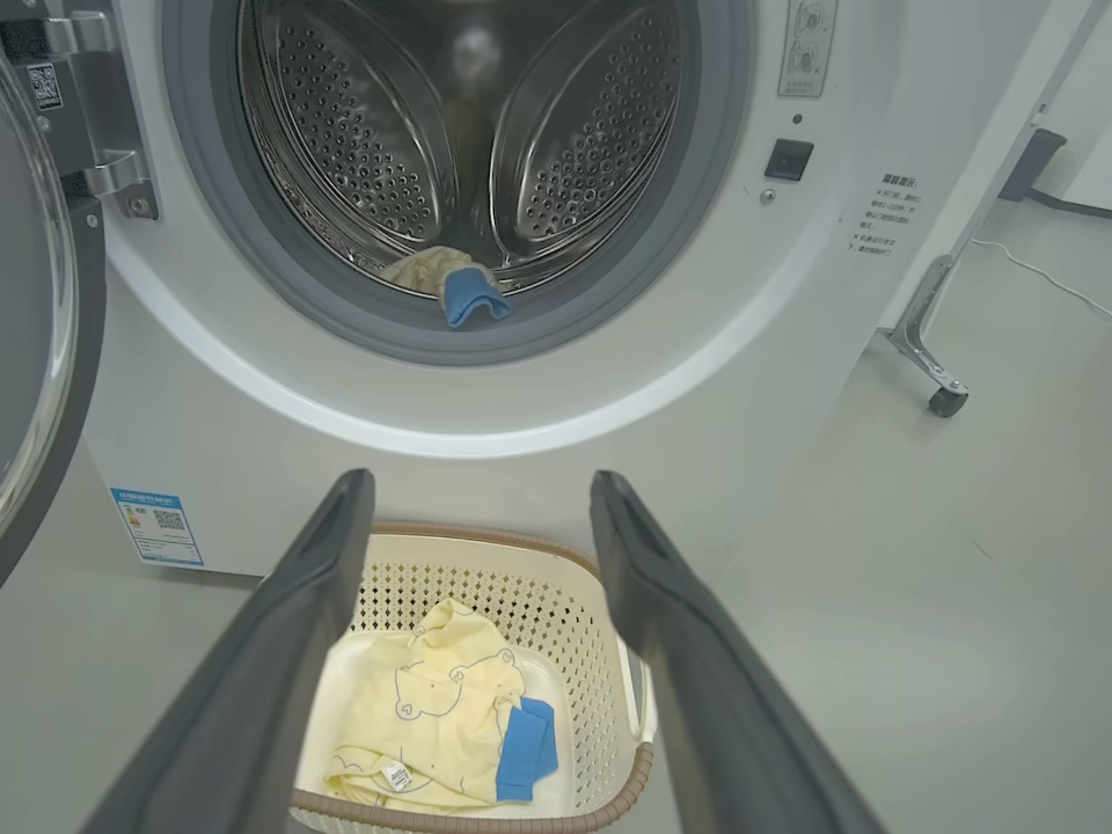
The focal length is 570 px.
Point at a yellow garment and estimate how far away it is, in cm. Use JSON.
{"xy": [441, 687], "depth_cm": 48.7}
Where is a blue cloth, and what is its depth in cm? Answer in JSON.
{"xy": [473, 293], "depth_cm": 42.3}
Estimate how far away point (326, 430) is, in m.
0.45
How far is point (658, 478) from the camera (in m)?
0.46
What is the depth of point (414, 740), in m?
0.45
